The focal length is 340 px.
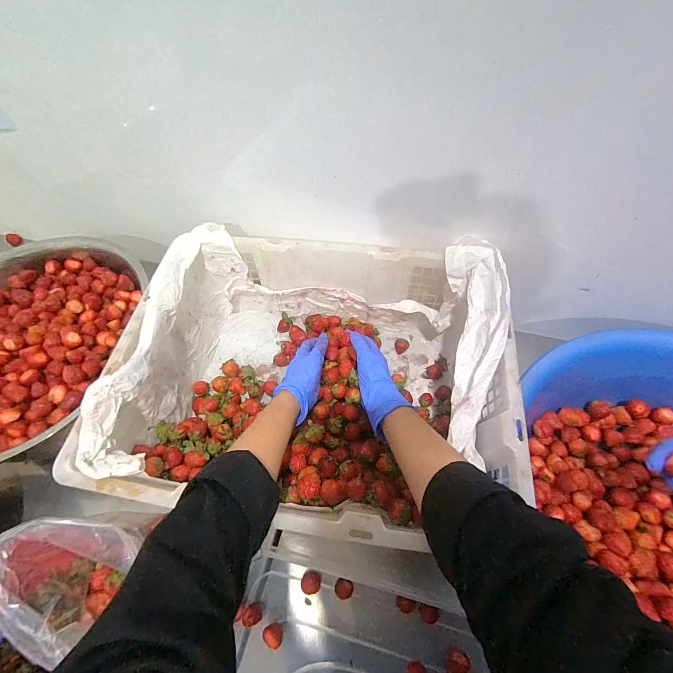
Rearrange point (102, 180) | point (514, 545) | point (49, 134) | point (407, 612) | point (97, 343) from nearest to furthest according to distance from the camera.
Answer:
point (514, 545) → point (407, 612) → point (97, 343) → point (49, 134) → point (102, 180)

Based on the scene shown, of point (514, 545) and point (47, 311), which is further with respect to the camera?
point (47, 311)

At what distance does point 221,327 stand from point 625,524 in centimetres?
63.5

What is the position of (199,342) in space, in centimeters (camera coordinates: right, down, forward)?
(-22.1, 0.9, 54.6)

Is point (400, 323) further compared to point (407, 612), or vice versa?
point (400, 323)

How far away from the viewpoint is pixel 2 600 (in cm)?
28.2

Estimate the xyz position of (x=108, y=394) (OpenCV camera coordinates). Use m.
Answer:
(-0.250, 0.064, 0.371)

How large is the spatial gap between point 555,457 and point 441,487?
0.256 m

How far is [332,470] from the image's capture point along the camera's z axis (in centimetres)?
40.6

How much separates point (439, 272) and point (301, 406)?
0.873 ft

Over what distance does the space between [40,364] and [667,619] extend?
79.5 cm

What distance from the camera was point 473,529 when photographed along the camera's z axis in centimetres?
27.6

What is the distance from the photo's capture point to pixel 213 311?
0.598 metres

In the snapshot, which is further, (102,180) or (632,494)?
(102,180)

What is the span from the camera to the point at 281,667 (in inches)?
15.25

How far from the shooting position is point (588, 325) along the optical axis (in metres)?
0.540

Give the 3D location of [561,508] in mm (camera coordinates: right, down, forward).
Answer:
(270, 206, 407)

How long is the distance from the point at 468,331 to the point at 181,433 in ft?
1.317

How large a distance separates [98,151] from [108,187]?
8.6 cm

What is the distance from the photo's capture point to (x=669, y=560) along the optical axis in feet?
1.236

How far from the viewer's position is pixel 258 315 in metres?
0.619

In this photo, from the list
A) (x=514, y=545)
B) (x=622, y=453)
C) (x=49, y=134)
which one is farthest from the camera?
(x=49, y=134)

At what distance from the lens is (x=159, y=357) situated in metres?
0.460
